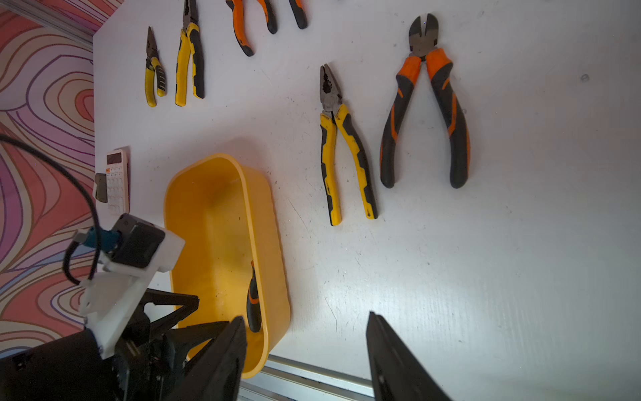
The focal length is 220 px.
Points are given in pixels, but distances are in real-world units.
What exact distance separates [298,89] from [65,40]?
793 mm

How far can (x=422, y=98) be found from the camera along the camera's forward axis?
9.04 inches

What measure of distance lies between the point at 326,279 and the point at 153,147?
0.437 metres

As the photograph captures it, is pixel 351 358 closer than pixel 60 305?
Yes

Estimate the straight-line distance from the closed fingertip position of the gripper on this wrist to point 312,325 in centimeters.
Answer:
20.9

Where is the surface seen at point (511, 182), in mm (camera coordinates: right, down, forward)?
(174, -14, 195)

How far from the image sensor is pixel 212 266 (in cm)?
36.4

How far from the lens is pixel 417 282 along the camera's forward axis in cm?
22.7

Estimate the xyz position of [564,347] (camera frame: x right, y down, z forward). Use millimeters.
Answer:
(200, 108, 177)

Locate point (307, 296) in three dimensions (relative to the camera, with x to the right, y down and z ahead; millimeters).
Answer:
(-5, 113, 285)

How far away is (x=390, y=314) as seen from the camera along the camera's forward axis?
23.8cm

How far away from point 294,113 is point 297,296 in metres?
0.226

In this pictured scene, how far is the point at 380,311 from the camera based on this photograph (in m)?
0.244

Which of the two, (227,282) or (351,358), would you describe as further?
(227,282)

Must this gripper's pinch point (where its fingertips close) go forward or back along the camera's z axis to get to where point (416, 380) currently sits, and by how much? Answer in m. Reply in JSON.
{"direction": "back", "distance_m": 0.034}

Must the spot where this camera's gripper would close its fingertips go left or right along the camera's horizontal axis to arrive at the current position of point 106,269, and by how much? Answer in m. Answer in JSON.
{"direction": "left", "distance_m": 0.161}

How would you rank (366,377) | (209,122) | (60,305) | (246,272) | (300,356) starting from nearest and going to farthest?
(366,377) → (300,356) → (246,272) → (209,122) → (60,305)

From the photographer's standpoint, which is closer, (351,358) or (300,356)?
(351,358)

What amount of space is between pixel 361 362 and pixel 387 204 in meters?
0.167

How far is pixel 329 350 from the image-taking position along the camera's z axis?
0.269 meters

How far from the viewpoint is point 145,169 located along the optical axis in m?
0.477

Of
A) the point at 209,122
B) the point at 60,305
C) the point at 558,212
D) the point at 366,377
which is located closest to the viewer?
the point at 558,212

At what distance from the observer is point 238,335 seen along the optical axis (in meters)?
0.084

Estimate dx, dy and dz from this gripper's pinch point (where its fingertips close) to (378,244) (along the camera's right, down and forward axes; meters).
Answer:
(0.072, -0.005, 0.151)

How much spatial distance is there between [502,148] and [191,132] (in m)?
0.446

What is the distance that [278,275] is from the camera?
0.281 metres

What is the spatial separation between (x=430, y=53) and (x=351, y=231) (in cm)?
18.3
